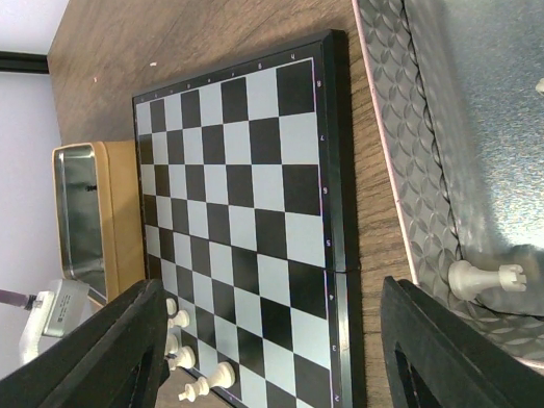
What distance lies between the board at pixel (245, 152) and the tips of the gripper?
a. 206 millimeters b. 130 millimeters
a. 206 millimeters
From the tips of the fingers, how far forward along the approach axis is the cream-white pawn at pixel (223, 377)?
a. 147 millimeters b. 90 millimeters
a. 147 millimeters
Side offset from my fingertips to the cream-white pawn at pixel (223, 377)?
a. left 38 millimeters b. right 38 millimeters
a. left 38 millimeters
